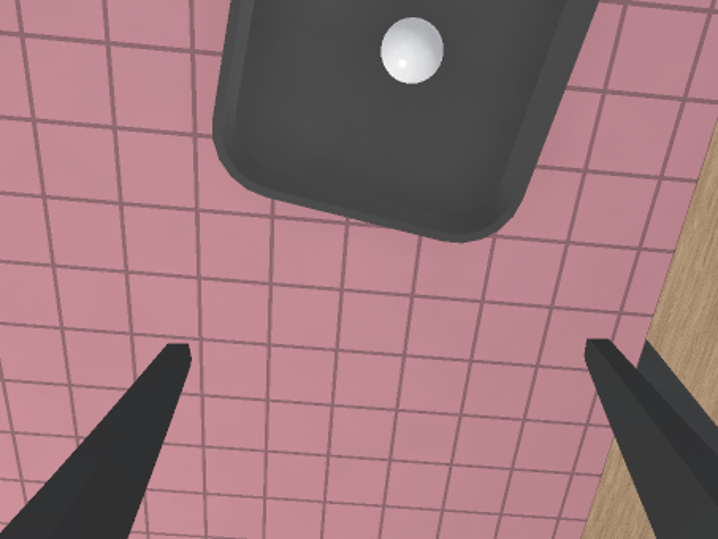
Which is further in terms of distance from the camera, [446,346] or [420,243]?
[446,346]

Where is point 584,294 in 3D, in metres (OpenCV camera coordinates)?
(0.181, 0.020, 0.473)

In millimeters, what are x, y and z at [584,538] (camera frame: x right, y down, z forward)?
(668, 797, 1756)

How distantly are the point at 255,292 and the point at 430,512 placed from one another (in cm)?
28.2

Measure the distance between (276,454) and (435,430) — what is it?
0.482ft

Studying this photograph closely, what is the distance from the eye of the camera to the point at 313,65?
40.2cm

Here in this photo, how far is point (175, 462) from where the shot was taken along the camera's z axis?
55.4 cm

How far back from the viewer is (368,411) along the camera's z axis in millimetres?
526

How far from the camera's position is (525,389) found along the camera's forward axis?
51.3cm

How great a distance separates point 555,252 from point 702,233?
1.099 m

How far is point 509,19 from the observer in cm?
38.7

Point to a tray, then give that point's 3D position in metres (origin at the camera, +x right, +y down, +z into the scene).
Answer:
(376, 129), at (0.012, -0.100, 0.419)

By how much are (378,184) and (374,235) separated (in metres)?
0.041

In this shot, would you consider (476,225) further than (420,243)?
No

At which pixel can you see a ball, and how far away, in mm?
[412,49], 359 mm

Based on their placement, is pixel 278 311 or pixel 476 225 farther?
pixel 278 311

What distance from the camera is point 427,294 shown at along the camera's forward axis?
476mm

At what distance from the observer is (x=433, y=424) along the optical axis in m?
0.530

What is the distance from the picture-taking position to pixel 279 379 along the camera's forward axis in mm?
513
